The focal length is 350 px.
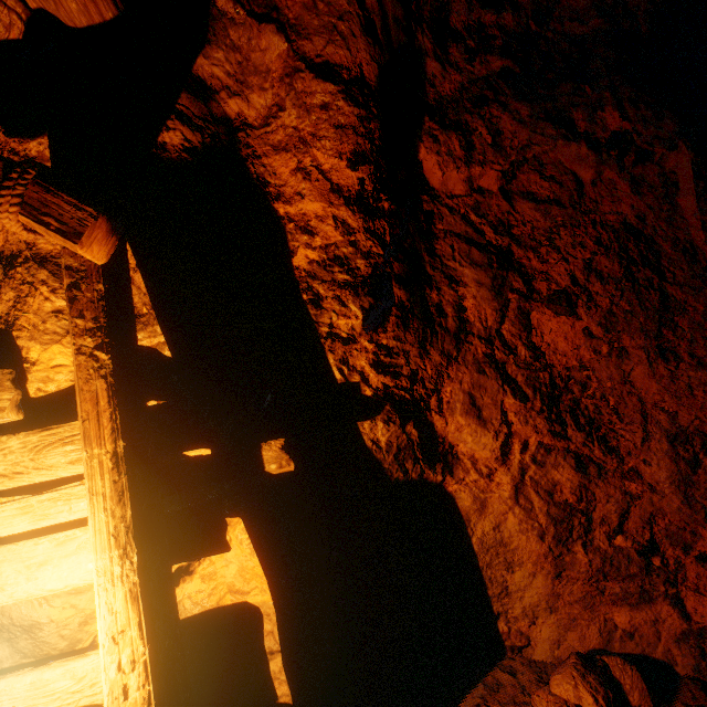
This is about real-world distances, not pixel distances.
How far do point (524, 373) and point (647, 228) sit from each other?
1.23 m

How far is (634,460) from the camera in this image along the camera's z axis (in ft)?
7.34

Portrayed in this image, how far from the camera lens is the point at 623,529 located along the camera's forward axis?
218 cm

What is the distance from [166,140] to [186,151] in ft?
0.31

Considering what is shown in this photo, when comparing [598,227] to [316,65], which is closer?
[316,65]

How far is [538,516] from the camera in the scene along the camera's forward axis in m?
2.24

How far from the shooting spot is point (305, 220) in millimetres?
2008

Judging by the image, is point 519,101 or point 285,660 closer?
point 285,660

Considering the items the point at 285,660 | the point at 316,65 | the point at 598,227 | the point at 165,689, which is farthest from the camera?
the point at 598,227

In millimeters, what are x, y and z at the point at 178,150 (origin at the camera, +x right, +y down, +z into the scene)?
(-878, -1016, 1772)

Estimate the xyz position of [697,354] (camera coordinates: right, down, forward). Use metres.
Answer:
(2.16, 0.00, 2.22)

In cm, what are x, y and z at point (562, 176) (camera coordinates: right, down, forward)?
(134, -114, 227)

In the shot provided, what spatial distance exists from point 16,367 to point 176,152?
51.2 inches

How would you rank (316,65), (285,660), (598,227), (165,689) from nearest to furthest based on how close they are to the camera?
(165,689), (316,65), (285,660), (598,227)

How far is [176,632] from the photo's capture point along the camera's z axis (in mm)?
1491

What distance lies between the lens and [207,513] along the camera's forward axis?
1658 millimetres

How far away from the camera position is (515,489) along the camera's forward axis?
2289 mm

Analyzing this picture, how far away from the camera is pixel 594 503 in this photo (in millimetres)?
2213

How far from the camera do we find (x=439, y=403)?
221 centimetres

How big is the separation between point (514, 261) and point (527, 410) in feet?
3.19

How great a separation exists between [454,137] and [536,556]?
271cm

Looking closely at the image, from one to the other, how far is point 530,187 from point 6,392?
310 cm

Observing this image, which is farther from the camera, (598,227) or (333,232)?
(598,227)
